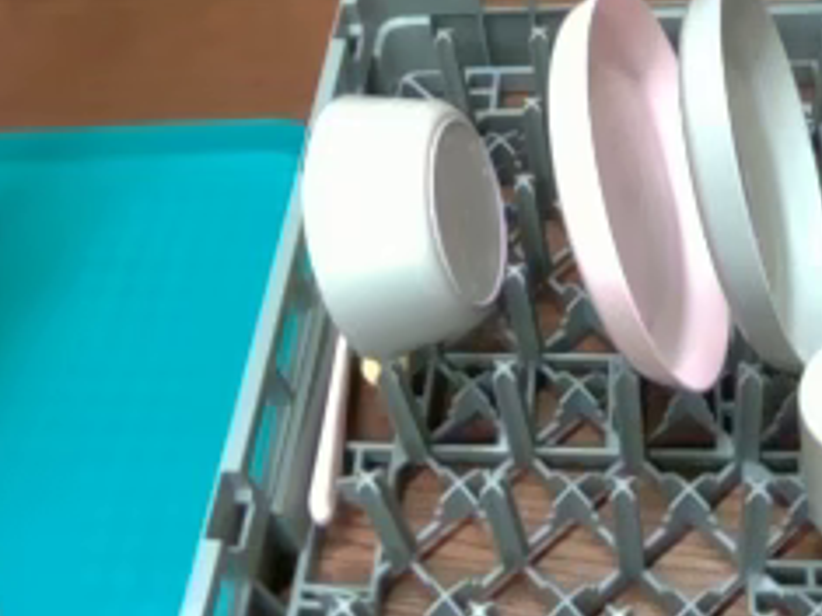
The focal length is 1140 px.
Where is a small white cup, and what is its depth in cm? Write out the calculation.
Pixel: (400, 180)
Edges: (392, 99), (416, 343)
Span in pixels = sqrt((416 - 392)^2 + (343 - 99)^2) = 245 px
Real span ≈ 10.1 cm
Distance = focal length * real span / span in pixels = 1140 * 10.1 / 245 = 47.0 cm
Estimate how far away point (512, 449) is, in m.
0.531
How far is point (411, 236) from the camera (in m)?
0.448
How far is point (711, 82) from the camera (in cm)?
43.6
